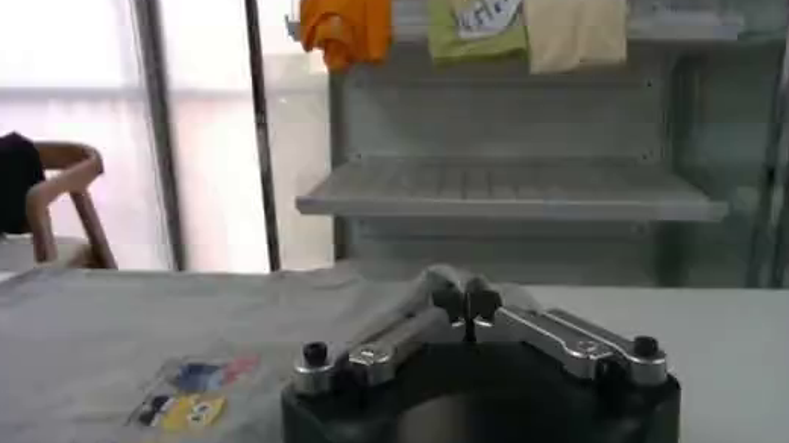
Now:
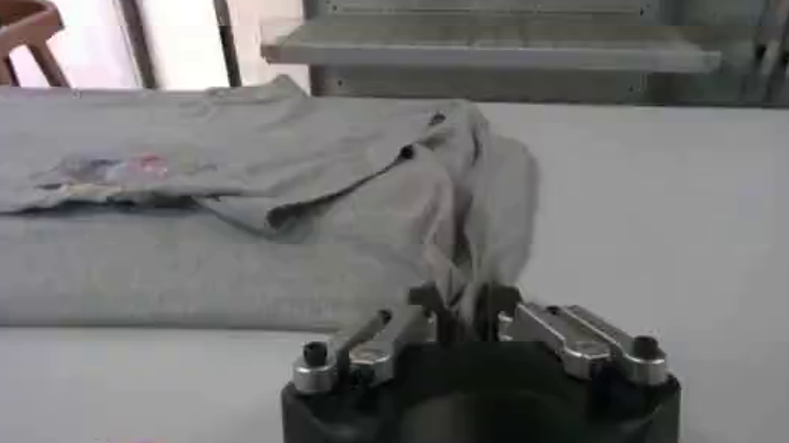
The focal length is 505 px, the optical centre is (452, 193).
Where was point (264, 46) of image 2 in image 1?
[299, 199]
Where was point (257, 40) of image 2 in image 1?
[293, 194]
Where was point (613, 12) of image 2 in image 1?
[620, 161]
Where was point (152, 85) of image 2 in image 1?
[175, 222]
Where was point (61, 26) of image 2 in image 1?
[101, 172]
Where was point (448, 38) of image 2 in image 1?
[471, 191]
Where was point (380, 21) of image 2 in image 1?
[404, 172]
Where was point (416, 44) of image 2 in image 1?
[442, 197]
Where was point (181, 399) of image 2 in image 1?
out of view
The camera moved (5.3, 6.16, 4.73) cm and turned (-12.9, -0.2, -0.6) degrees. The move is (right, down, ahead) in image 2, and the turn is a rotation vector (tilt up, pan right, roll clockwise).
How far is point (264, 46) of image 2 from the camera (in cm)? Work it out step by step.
In image 1: (299, 199)
Lens distortion: small
With the camera's turn undone = (299, 199) rotated by (12.9, 0.2, 0.6) degrees = (298, 82)
Shift in y = 82 - 46 = 36 px
Pixels from centre = 82 - 193 = -111 px
Depth = (focal length * move down - pixels from centre * move ahead) / shift = (505 * 6.16 - (-111) * 4.73) / 36 = (3110.8 - (-525.03)) / 36 = 3635.83 / 36 = 101.0 cm
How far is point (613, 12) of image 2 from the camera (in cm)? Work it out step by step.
In image 1: (620, 161)
Lens distortion: small
With the camera's turn undone = (620, 161) rotated by (12.9, 0.2, 0.6) degrees = (630, 45)
Shift in y = 45 - 12 = 33 px
Pixels from centre = 45 - 193 = -148 px
Depth = (focal length * move down - pixels from centre * move ahead) / shift = (505 * 6.16 - (-148) * 4.73) / 33 = (3110.8 - (-700.04)) / 33 = 3810.84 / 33 = 115.5 cm
